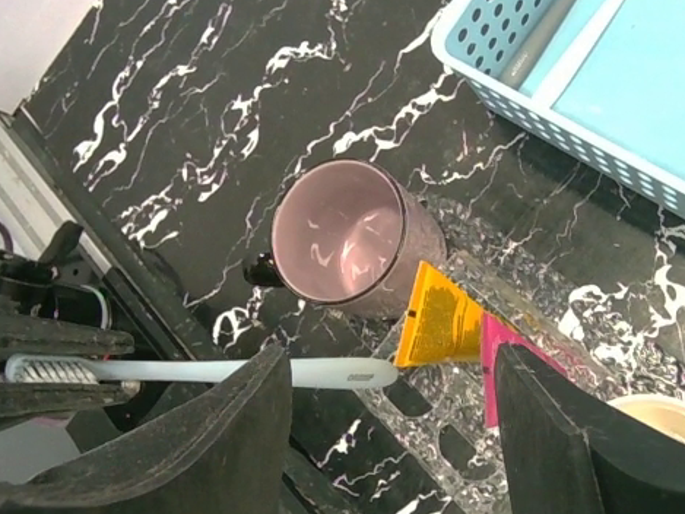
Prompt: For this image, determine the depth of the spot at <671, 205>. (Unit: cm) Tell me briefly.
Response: 34.8 centimeters.

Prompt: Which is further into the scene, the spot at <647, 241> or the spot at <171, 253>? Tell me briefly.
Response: It would be the spot at <171, 253>.

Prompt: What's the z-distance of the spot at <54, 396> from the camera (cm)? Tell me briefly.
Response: 18.8 centimeters from the camera.

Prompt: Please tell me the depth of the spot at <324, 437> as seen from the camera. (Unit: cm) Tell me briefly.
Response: Maybe 44.4 centimeters.

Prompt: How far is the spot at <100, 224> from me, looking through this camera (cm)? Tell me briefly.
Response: It's 59.9 centimeters away.

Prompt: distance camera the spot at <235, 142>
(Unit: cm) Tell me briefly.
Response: I'd estimate 54.4 centimeters.

